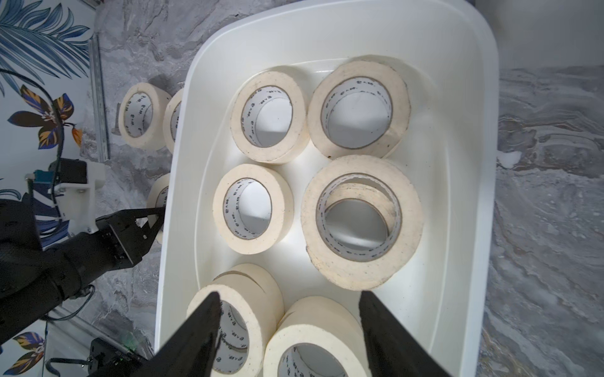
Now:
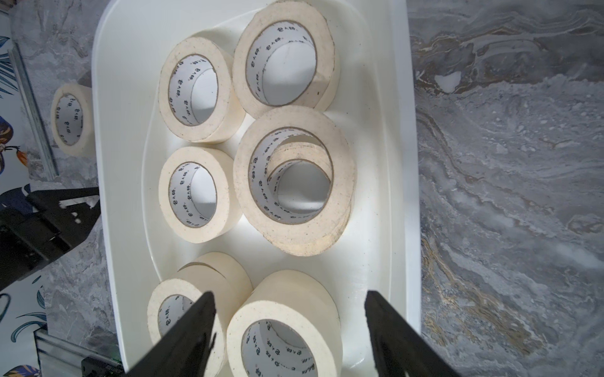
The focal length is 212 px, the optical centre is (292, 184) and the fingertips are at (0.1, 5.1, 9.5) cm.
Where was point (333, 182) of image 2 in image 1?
[400, 231]
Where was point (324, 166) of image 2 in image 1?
[384, 211]
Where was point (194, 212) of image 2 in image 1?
[240, 223]
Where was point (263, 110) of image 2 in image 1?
[334, 149]
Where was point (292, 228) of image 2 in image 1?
[352, 264]
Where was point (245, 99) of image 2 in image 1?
[317, 135]
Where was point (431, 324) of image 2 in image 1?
out of view
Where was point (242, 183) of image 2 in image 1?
[309, 212]
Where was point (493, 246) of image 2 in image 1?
[533, 318]
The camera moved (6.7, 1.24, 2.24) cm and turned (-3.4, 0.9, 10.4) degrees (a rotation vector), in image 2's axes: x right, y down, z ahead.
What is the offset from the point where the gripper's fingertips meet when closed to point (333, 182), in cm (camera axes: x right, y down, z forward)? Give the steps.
Same point in image 1: (400, 231)
Lens distortion: small
Without the rotation = (400, 231) rotated by (3.4, -0.9, -10.4) degrees = (400, 198)
Disparity in x = 400 - 333 = 67 px
Pixels from centre = 400 - 292 = 108 px
Depth = (focal length * move right - pixels from centre * move ahead) / disparity = (212 * 6.7 - 108 * 2.24) / 67 = (1420.4 - 241.92) / 67 = 1178.48 / 67 = 17.6 cm
Right of the camera = (x - centre x) * depth / focal length = (333 - 292) * 17.6 / 212 = 3.4 cm
Down from the camera = (y - centre y) * depth / focal length = (182 - 184) * 17.6 / 212 = -0.2 cm
From the fingertips = (right, down, depth) - fingertips = (3.4, -0.2, 17.6) - (0.1, 5.1, 9.5) = (3.3, -5.3, 8.1) cm
Between the fingers? no
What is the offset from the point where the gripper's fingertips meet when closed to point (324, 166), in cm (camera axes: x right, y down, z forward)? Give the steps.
Same point in image 1: (384, 211)
Lens distortion: small
Without the rotation = (384, 211) rotated by (3.4, -0.9, -10.4) degrees = (382, 182)
Disparity in x = 382 - 324 = 58 px
Pixels from centre = 382 - 292 = 90 px
Depth = (focal length * move right - pixels from centre * move ahead) / disparity = (212 * 6.7 - 90 * 2.24) / 58 = (1420.4 - 201.6) / 58 = 1218.8 / 58 = 21.0 cm
Right of the camera = (x - centre x) * depth / focal length = (324 - 292) * 21.0 / 212 = 3.2 cm
Down from the camera = (y - centre y) * depth / focal length = (166 - 184) * 21.0 / 212 = -1.8 cm
From the fingertips = (right, down, depth) - fingertips = (3.2, -1.8, 21.0) - (0.1, 5.1, 9.5) = (3.1, -6.9, 11.5) cm
Between the fingers? no
